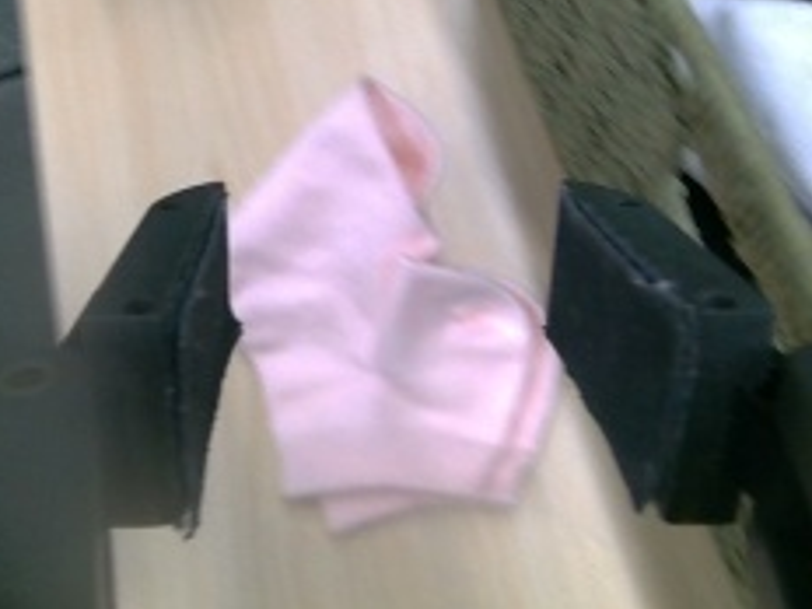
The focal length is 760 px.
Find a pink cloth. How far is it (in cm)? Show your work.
Pixel: (393, 344)
Edges: (330, 110), (442, 500)
Size in the image = √((442 − 330)² + (500 − 110)²) = 406 px
Physical size ≈ 14.4 cm
Depth = focal length × physical size / size in the image = 760 × 14.4 / 406 = 27.0 cm
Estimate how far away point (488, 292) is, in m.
0.260
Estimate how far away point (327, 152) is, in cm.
28.9
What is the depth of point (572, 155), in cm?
25.3
